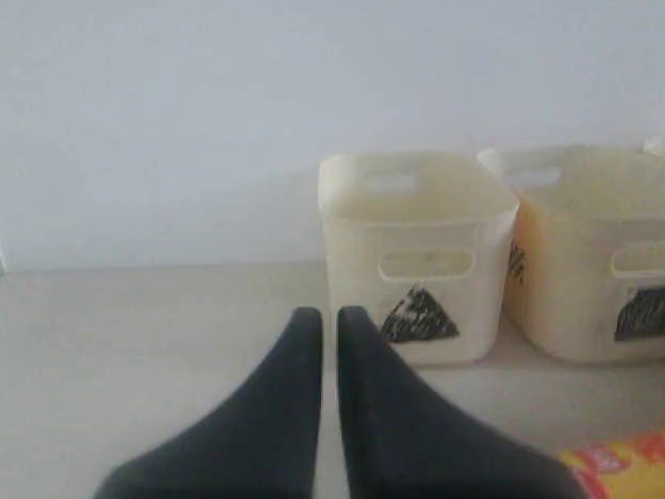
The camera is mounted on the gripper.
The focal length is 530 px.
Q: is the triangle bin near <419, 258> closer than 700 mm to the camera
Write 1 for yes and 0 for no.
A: 1
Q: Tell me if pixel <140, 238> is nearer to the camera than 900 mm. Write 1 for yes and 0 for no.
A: 1
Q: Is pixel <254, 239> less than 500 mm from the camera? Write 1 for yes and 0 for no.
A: 0
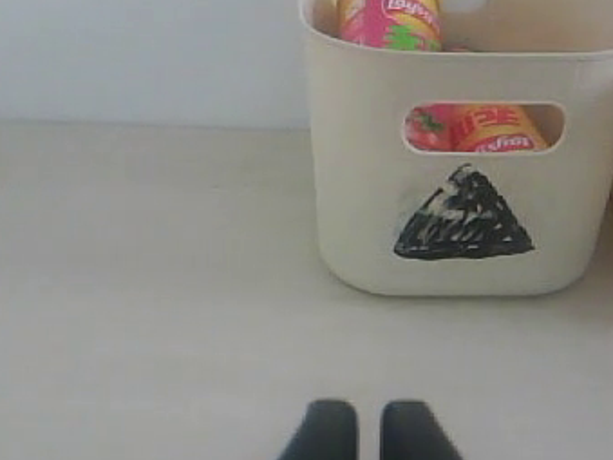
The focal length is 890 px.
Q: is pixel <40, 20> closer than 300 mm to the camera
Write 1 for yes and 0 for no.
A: 0
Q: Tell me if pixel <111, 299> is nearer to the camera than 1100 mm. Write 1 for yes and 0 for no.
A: 1
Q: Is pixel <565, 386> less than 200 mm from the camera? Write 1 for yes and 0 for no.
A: 0
